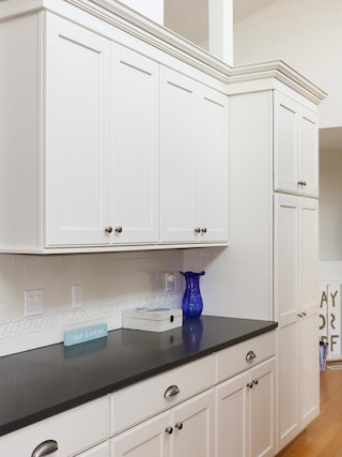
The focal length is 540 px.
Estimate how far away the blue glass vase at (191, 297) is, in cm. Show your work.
Edges: (192, 271), (193, 318)
Real size ≈ 28.9 cm
Size in pixels = √((193 − 192)² + (318 − 271)²) = 47 px
Depth = focal length × real size / size in pixels = 540 × 28.9 / 47 = 332.0 cm
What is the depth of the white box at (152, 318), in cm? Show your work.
Edges: (122, 319), (182, 319)
Real size ≈ 32.5 cm
Size in pixels = 182 − 122 = 60 px
Depth = focal length × real size / size in pixels = 540 × 32.5 / 60 = 292.5 cm
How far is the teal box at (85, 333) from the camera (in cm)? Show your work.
Edges: (63, 340), (107, 329)
Real size ≈ 22.2 cm
Size in pixels = √((107 − 63)² + (340 − 329)²) = 45 px
Depth = focal length × real size / size in pixels = 540 × 22.2 / 45 = 266.4 cm
